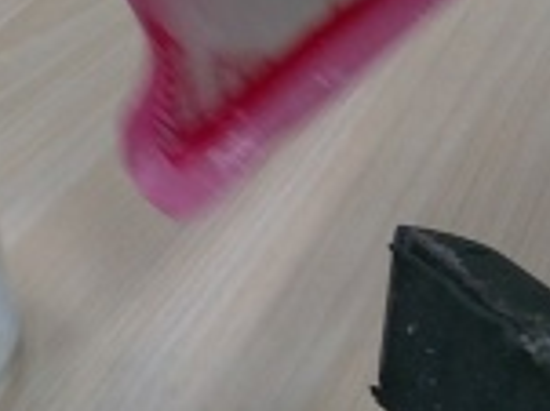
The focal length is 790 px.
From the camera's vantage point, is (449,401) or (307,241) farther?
(307,241)

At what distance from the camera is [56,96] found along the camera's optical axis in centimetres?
23.0

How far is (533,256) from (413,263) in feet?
0.363

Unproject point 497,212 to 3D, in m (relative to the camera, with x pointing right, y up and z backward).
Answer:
(0.053, -0.002, -0.211)

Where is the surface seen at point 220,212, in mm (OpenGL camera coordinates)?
(-14, -2, -201)

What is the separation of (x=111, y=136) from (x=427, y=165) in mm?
85

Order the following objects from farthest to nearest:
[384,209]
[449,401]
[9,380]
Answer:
[384,209]
[9,380]
[449,401]

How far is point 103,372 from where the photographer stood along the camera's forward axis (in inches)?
6.41

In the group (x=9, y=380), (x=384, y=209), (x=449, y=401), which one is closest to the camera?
(x=449, y=401)

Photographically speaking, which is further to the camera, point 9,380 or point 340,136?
point 340,136

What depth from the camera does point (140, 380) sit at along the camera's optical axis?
162 mm

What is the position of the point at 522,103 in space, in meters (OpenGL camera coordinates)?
(0.068, 0.029, -0.246)

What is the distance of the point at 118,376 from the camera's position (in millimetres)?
162

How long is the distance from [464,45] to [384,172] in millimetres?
70

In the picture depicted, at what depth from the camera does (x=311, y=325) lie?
7.03 inches

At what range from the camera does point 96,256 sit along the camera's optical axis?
18.6cm

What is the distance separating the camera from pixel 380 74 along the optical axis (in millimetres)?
250

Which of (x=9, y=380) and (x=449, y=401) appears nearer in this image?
(x=449, y=401)

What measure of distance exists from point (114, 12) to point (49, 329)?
5.43 inches

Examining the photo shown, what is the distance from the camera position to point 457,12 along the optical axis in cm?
28.0

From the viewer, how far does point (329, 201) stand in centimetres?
20.8

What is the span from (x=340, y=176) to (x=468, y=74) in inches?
2.51

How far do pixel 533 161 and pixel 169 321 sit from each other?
0.362 feet
